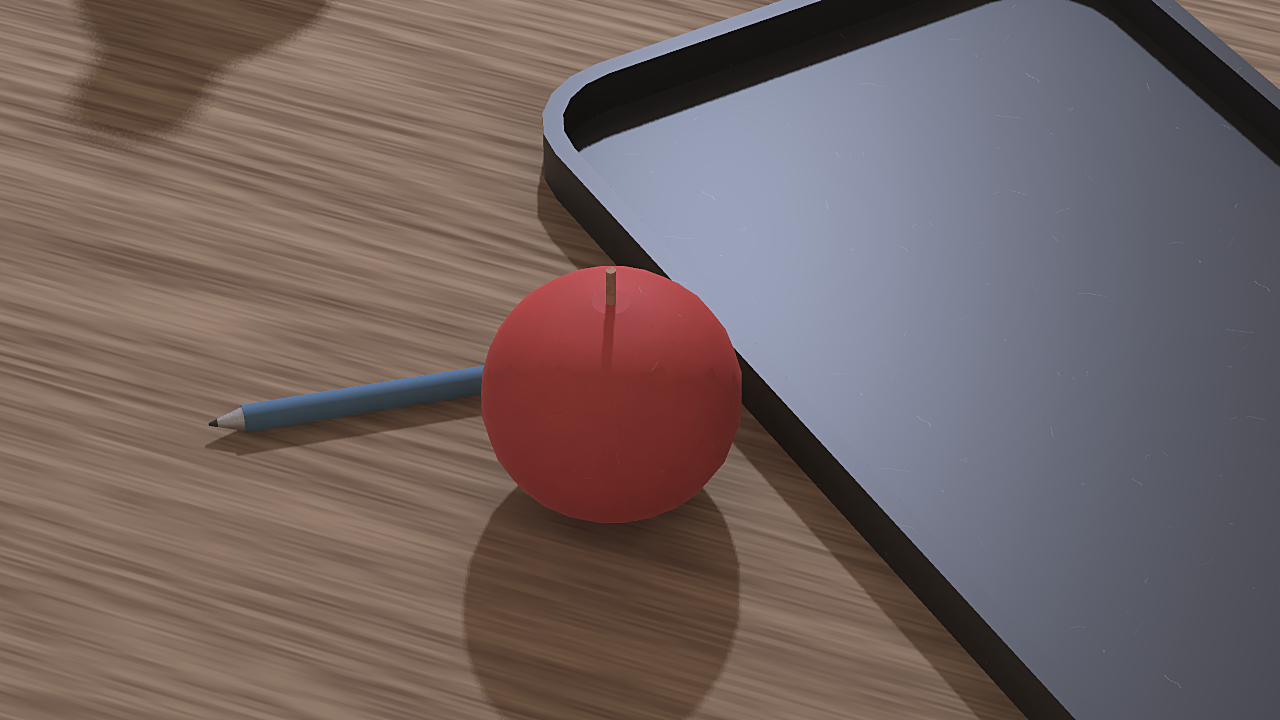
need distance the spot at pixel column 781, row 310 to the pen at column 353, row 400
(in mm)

120

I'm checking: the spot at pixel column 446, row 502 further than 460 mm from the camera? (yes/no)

yes

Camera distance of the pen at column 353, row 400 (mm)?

1002

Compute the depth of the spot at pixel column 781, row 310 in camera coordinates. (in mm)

1034

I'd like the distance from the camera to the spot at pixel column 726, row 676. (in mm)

934

